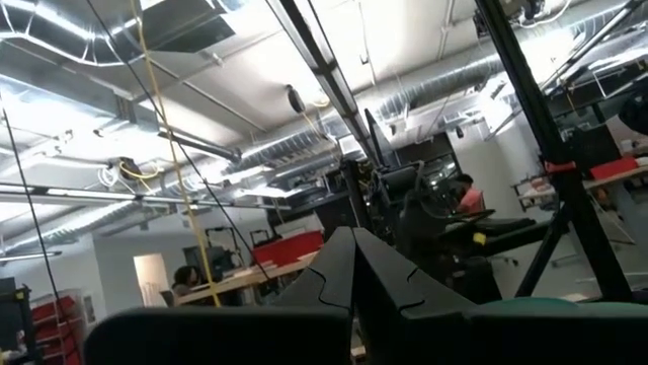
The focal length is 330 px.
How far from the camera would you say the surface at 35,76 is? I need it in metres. 2.678m.
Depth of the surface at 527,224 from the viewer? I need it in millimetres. 1222mm.
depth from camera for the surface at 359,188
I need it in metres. 1.407m.
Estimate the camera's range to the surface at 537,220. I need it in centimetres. 122.8cm.
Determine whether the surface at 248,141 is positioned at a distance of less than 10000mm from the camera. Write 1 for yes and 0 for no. 1
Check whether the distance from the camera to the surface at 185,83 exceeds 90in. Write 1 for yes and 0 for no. 1
